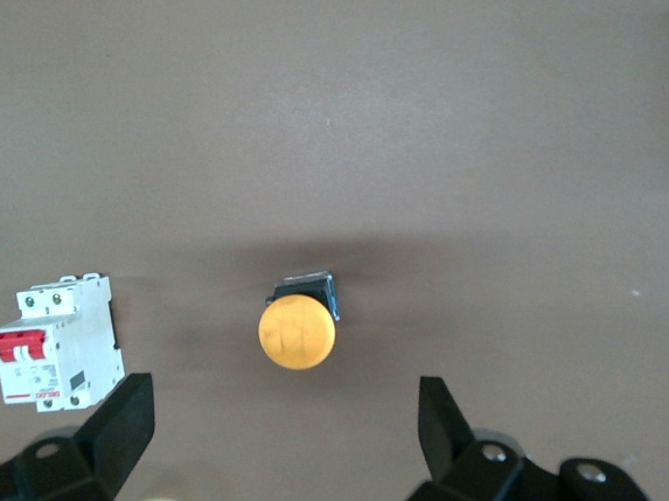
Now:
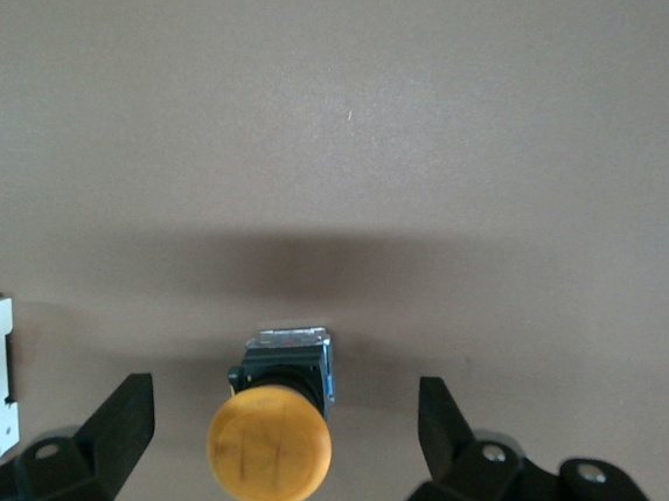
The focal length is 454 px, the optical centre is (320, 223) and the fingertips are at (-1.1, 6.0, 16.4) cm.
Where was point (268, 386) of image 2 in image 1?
[292, 295]
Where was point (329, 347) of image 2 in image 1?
[331, 280]
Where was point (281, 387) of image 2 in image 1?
[301, 295]
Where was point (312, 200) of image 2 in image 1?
[309, 183]
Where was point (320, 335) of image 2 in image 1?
[325, 274]
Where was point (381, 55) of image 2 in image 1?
[344, 77]
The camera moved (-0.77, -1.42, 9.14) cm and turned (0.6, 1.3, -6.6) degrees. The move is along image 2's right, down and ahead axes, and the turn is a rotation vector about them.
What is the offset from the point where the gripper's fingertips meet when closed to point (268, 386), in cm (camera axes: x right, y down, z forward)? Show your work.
Same point in image 1: (292, 295)
Lens distortion: small
Without the rotation = (292, 295) rotated by (-0.6, -1.3, 6.6) degrees = (273, 296)
Disparity in y = 296 - 386 = -90 px
Pixels from centre = 296 - 223 = 73 px
Depth = (focal length × move down - pixels from centre × move ahead) / disparity = (454 × (-1.42) - 73 × 9.14) / (-90) = (-644.68 - 667.22) / (-90) = -1311.9 / (-90) = 14.6 cm
Right of the camera = (x - centre x) × depth / focal length = (268 - 320) × 14.6 / 454 = -1.7 cm
Down from the camera = (y - centre y) × depth / focal length = (386 - 223) × 14.6 / 454 = 5.2 cm
Offset = (right, down, depth) - fingertips = (-1.7, 5.2, 14.6) - (-1.1, 6.0, 16.4) = (-0.6, -0.8, -1.8) cm
Between the fingers? yes
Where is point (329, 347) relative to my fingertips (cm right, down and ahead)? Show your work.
Same point in image 1: (331, 280)
Lens distortion: small
Without the rotation = (331, 280) rotated by (-0.6, -1.3, 6.6) degrees = (314, 285)
Disparity in y = 285 - 347 = -62 px
Pixels from centre = 285 - 223 = 62 px
Depth = (focal length × move down - pixels from centre × move ahead) / disparity = (454 × (-1.42) - 62 × 9.14) / (-62) = (-644.68 - 566.68) / (-62) = -1211.36 / (-62) = 19.5 cm
Right of the camera = (x - centre x) × depth / focal length = (329 - 320) × 19.5 / 454 = 0.4 cm
Down from the camera = (y - centre y) × depth / focal length = (347 - 223) × 19.5 / 454 = 5.3 cm
Offset = (right, down, depth) - fingertips = (0.4, 5.3, 19.5) - (-1.1, 6.0, 16.4) = (1.5, -0.7, 3.1) cm
Between the fingers? no
